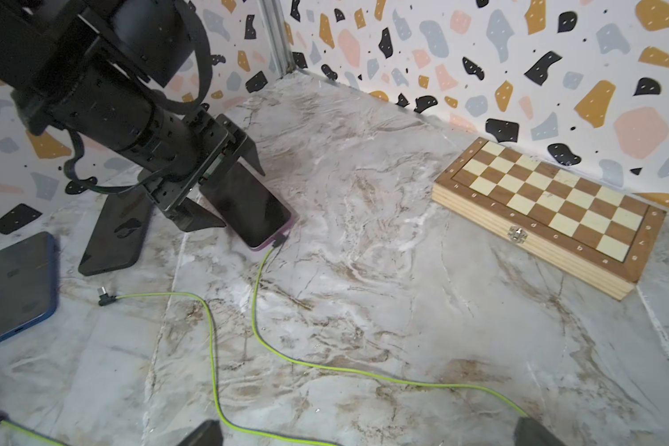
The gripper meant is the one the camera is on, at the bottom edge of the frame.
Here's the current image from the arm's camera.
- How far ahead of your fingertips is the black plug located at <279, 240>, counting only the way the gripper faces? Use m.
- About 0.298 m, forward only.
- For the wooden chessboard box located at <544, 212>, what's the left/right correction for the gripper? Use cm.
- It comes to 20.4 cm to the right.
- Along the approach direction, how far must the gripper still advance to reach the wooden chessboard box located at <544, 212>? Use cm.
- Something like 28.2 cm.
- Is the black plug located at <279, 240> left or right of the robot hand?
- The answer is left.
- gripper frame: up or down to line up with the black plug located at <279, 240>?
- Go down.
